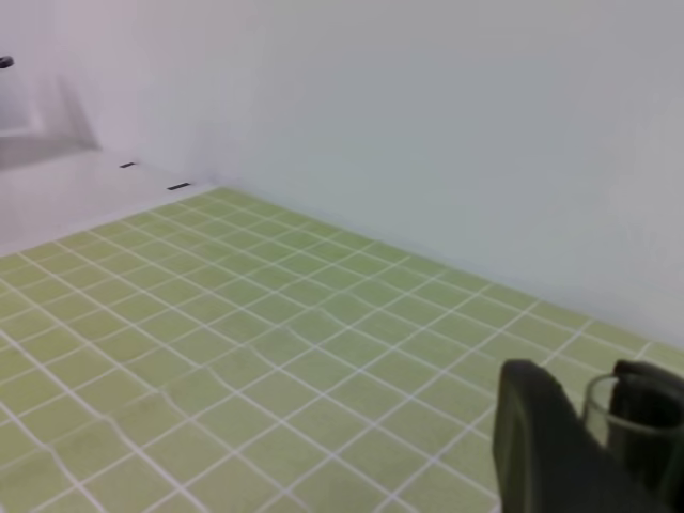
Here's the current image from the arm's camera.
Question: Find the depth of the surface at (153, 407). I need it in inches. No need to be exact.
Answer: 18

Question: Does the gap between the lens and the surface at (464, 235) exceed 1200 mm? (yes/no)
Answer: No

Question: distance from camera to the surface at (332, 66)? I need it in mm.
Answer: 672

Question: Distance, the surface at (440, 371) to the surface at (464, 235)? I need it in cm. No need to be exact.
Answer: 19

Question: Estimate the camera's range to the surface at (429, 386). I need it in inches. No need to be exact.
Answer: 18

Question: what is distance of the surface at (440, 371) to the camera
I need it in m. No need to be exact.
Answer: 0.48

